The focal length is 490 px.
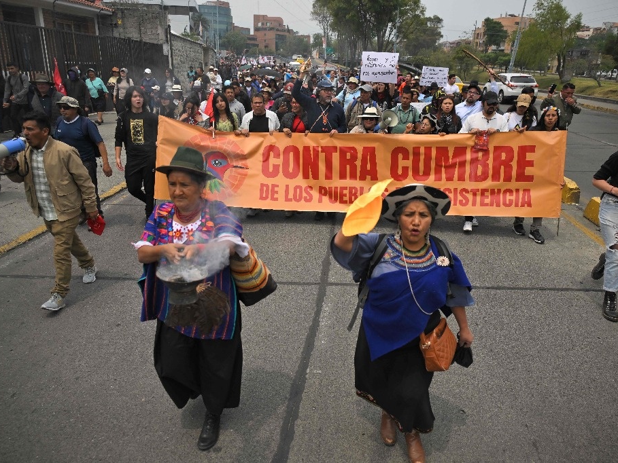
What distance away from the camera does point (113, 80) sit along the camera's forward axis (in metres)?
16.5

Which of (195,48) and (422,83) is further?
(195,48)

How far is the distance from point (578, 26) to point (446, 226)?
50335 mm

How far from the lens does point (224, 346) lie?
113 inches

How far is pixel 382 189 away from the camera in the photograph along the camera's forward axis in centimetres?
217

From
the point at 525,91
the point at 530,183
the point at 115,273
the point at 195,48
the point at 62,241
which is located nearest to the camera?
the point at 62,241

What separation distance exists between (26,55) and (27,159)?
12427mm

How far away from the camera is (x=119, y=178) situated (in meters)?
9.51

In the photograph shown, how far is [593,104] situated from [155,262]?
32.3m

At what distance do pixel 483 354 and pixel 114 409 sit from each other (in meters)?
2.75

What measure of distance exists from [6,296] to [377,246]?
4133mm

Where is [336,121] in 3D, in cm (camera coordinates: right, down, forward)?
(43, -172, 765)

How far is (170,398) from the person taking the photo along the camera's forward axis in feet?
10.9

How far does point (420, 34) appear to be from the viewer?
68631mm

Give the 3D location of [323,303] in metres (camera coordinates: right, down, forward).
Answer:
(0.14, 0.70, 4.71)

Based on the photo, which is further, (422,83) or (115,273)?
(422,83)

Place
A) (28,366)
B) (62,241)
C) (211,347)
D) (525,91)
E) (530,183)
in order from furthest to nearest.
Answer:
(525,91)
(530,183)
(62,241)
(28,366)
(211,347)

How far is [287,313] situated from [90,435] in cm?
195

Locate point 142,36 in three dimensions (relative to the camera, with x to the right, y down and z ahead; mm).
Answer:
(-8686, -10203, 25699)

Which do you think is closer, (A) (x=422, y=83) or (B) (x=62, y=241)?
(B) (x=62, y=241)

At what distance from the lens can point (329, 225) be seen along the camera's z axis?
714 cm

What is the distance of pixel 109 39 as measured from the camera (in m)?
19.5

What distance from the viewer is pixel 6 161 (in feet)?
13.3
